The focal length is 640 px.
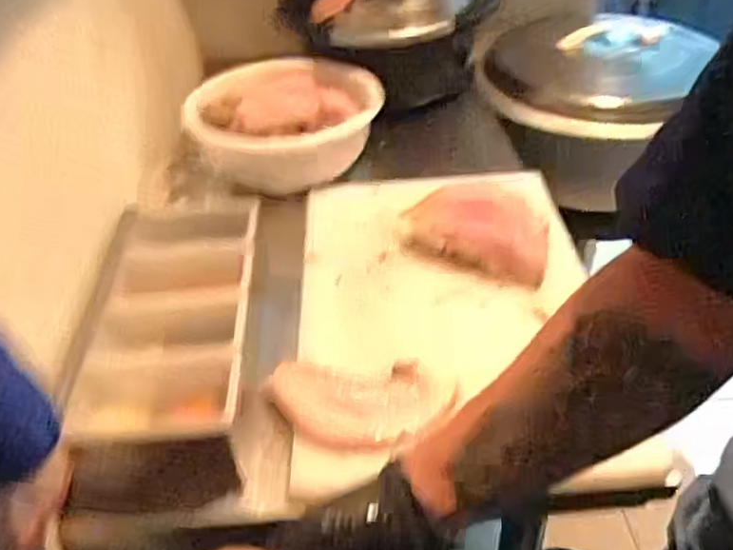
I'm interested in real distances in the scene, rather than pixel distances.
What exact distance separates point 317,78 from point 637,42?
51.1 cm

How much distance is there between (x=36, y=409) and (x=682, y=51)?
3.412 feet

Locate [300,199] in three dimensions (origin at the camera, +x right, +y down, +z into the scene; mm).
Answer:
(-87, -100, 846)

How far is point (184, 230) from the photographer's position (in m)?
0.71

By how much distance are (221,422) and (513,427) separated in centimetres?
21.5

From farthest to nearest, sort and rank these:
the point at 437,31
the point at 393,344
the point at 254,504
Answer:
the point at 437,31, the point at 393,344, the point at 254,504

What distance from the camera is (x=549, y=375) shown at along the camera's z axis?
376mm

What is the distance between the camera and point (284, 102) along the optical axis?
35.24 inches

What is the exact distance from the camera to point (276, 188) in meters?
0.83

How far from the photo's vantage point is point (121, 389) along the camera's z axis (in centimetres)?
53.0

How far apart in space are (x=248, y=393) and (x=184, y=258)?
15.8 cm

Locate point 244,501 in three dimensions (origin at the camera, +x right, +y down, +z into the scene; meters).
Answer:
(-0.097, 0.181, 0.511)

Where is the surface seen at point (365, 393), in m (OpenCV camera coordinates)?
(-0.001, 0.102, 0.553)

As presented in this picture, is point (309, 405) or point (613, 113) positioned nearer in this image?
point (309, 405)

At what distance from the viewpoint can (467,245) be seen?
2.238 ft

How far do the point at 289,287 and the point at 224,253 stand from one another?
282 millimetres

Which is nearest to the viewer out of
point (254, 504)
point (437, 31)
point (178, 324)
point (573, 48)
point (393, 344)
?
point (254, 504)

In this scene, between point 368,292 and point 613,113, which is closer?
point 368,292

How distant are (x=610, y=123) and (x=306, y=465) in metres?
0.68

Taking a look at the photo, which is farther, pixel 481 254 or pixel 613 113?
pixel 613 113

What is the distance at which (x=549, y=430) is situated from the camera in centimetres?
37.9

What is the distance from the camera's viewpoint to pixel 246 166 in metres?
0.80

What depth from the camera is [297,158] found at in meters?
0.81
